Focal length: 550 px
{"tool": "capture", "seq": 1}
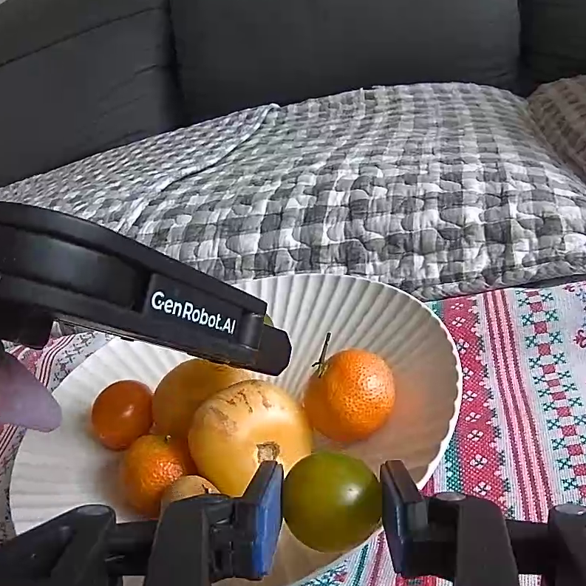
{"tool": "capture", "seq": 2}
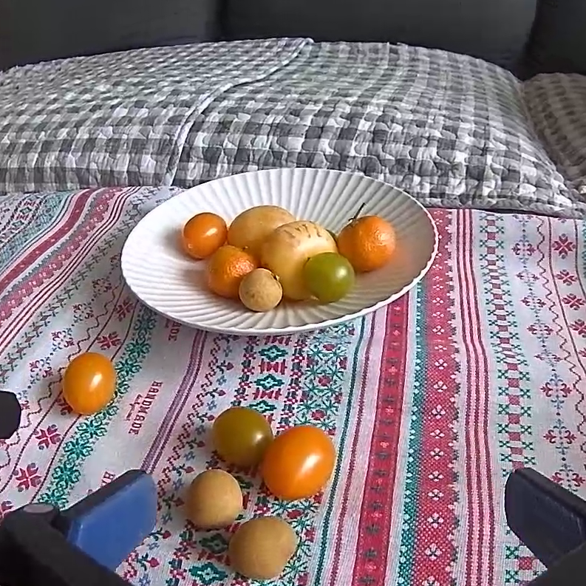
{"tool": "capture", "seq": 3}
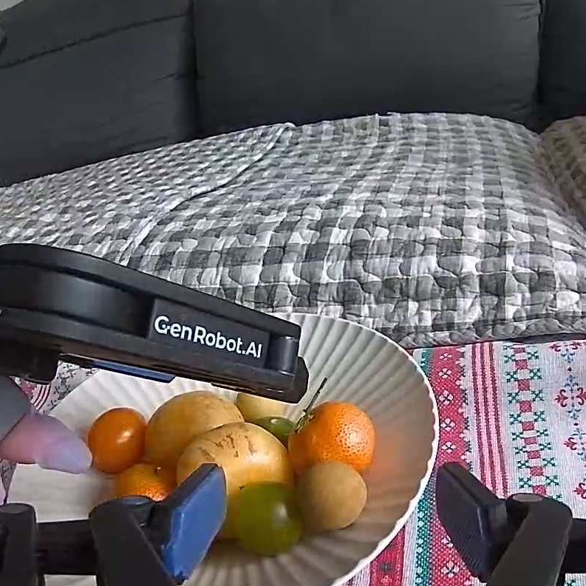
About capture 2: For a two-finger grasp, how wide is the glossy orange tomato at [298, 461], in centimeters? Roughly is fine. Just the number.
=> 3
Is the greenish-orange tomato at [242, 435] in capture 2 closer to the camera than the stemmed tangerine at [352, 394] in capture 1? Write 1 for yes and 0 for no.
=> 0
